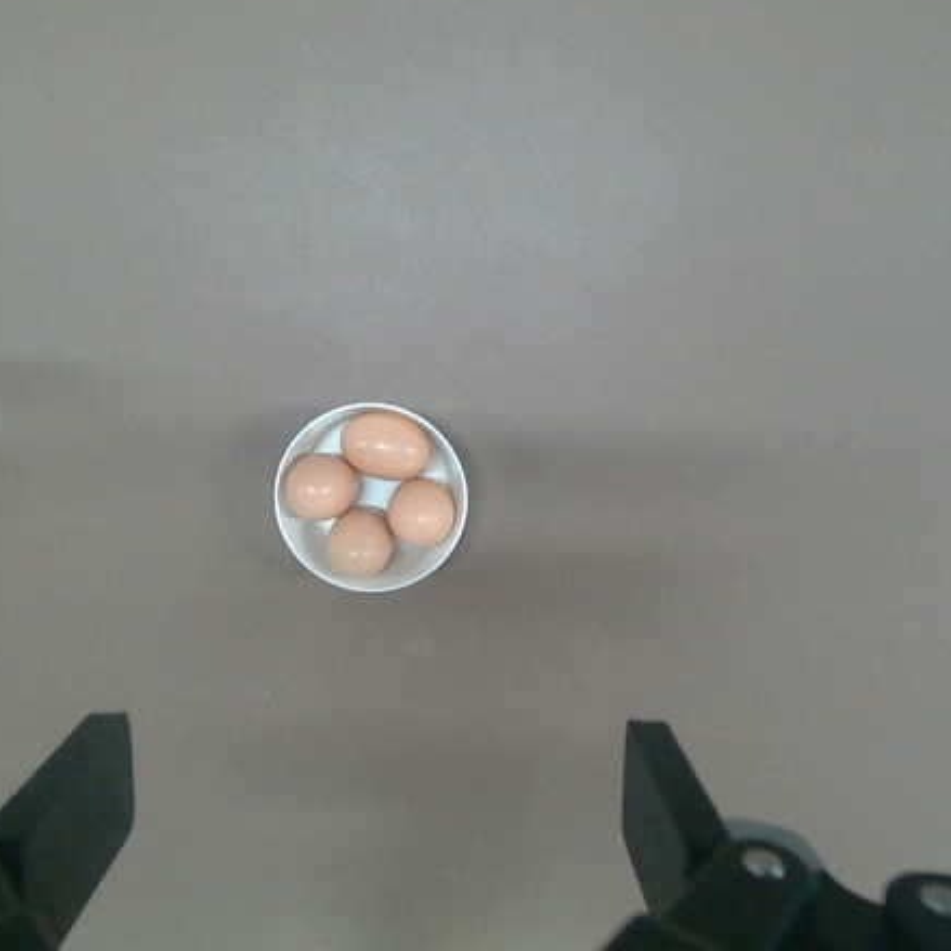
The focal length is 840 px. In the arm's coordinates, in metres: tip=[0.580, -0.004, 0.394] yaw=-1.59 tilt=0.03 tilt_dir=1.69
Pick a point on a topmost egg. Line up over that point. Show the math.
Topmost egg: at (384, 443)
Spot straight below the gripper: (433, 457)
Offset right in the image ~ -0.029 m
Offset up in the image ~ 0.012 m
Image right, in the arm's axes = (cos(yaw), sin(yaw)) = (cos(-1.59), sin(-1.59)) = (-0.019, -1.000)
Image up, in the arm's axes = (-sin(yaw), cos(yaw)) = (1.000, -0.019)
Move = offset right * image right + offset up * image up = -0.029 * (-0.019, -1.000) + 0.012 * (1.000, -0.019) = (0.013, 0.029) m
New position = tip + move = (0.580, -0.004) + (0.013, 0.029) = (0.593, 0.025) m
Length of the move = sqrt(0.013**2 + 0.029**2) = 0.032 m
Lined up already (within 0.02 m)? 0.032 >= 0.02, so no
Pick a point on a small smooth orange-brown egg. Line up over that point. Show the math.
Small smooth orange-brown egg: at (423, 505)
Spot straight below the gripper: (433, 457)
Offset right in the image ~ -0.005 m
Offset up in the image ~ -0.026 m
Image right, in the arm's axes = (cos(yaw), sin(yaw)) = (cos(-1.59), sin(-1.59)) = (-0.019, -1.000)
Image up, in the arm's axes = (-sin(yaw), cos(yaw)) = (1.000, -0.019)
Move = offset right * image right + offset up * image up = -0.005 * (-0.019, -1.000) + (-0.026) * (1.000, -0.019) = (-0.026, 0.005) m
New position = tip + move = (0.580, -0.004) + (-0.026, 0.005) = (0.554, 0.001) m
Length of the move = sqrt((-0.026)**2 + 0.005**2) = 0.026 m
Lined up already (within 0.02 m)? 0.026 >= 0.02, so no
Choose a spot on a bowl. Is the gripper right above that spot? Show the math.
Bowl: at (414, 562)
Spot straight below the gripper: (433, 457)
Offset right in the image ~ -0.012 m
Offset up in the image ~ -0.064 m
Image right, in the arm's axes = (cos(yaw), sin(yaw)) = (cos(-1.59), sin(-1.59)) = (-0.019, -1.000)
Image up, in the arm's axes = (-sin(yaw), cos(yaw)) = (1.000, -0.019)
Move = offset right * image right + offset up * image up = -0.012 * (-0.019, -1.000) + (-0.064) * (1.000, -0.019) = (-0.064, 0.013) m
New position = tip + move = (0.580, -0.004) + (-0.064, 0.013) = (0.516, 0.009) m
Length of the move = sqrt((-0.064)**2 + 0.013**2) = 0.065 m
Lined up (within 0.02 m)? 0.065 >= 0.02, so no
